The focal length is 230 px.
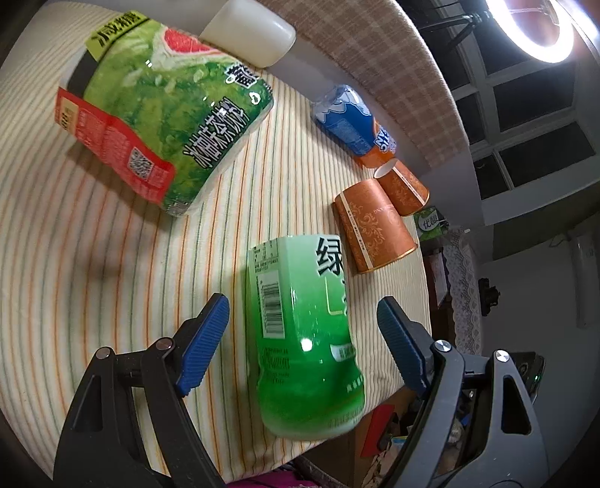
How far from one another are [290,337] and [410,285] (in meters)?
0.318

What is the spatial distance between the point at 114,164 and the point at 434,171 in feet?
2.161

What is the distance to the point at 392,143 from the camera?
29.9cm

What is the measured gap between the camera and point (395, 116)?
363 millimetres

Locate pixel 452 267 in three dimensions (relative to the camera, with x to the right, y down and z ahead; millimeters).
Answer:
(774, 155, 980)

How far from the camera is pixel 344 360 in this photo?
108 millimetres

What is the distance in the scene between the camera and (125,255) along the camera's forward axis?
9.9 centimetres

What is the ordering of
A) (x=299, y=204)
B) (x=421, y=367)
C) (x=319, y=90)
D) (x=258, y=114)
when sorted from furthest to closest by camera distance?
(x=319, y=90) → (x=299, y=204) → (x=258, y=114) → (x=421, y=367)

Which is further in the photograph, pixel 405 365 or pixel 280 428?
pixel 280 428

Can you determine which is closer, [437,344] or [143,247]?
[437,344]

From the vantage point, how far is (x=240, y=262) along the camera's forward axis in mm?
152

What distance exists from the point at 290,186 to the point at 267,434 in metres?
0.211

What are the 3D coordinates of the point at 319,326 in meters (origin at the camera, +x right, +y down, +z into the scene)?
(0.010, 0.046, 0.112)

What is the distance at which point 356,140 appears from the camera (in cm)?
28.4

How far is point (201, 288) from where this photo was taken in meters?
0.127

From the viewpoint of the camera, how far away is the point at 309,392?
9.7 centimetres

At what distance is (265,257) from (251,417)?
0.113 metres

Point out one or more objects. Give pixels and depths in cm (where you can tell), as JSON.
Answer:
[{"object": "large green bottle", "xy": [306, 338], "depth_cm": 10.8}, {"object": "white container", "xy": [251, 32]}]
